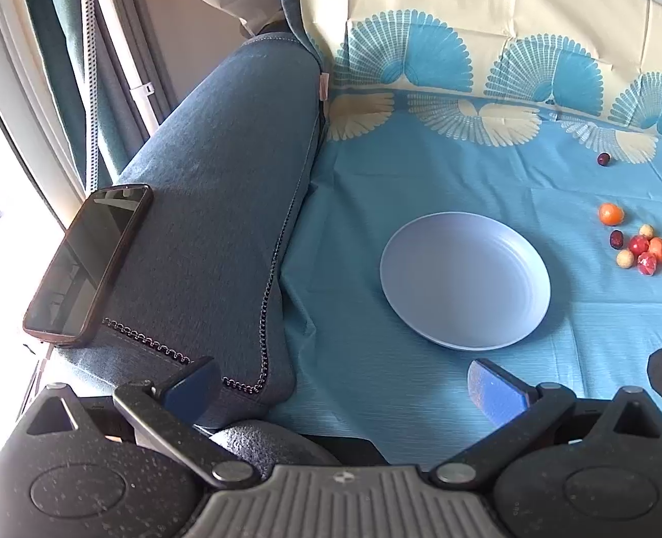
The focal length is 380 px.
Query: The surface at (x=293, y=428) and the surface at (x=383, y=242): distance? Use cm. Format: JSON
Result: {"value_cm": 25.8}
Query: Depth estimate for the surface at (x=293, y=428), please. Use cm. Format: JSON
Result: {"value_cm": 31.0}
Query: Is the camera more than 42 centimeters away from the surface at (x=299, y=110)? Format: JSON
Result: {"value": true}
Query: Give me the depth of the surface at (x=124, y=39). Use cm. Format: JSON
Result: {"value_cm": 58.0}
